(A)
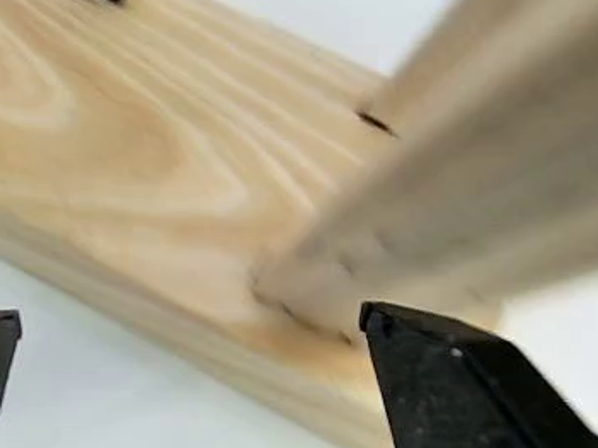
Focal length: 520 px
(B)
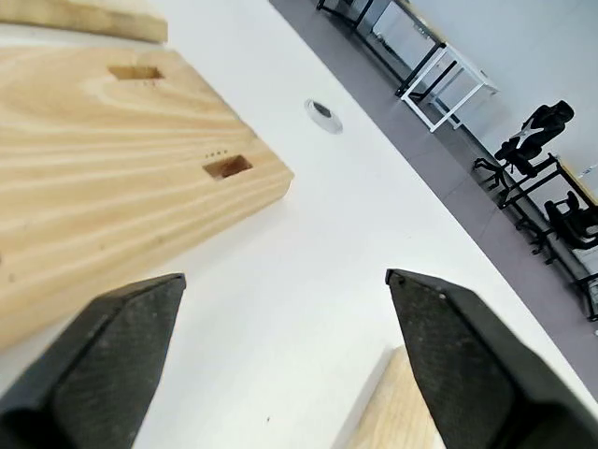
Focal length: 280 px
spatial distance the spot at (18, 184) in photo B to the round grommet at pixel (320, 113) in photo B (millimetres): 308
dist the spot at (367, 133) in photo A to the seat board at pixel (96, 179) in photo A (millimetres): 109
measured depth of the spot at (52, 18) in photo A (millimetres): 203
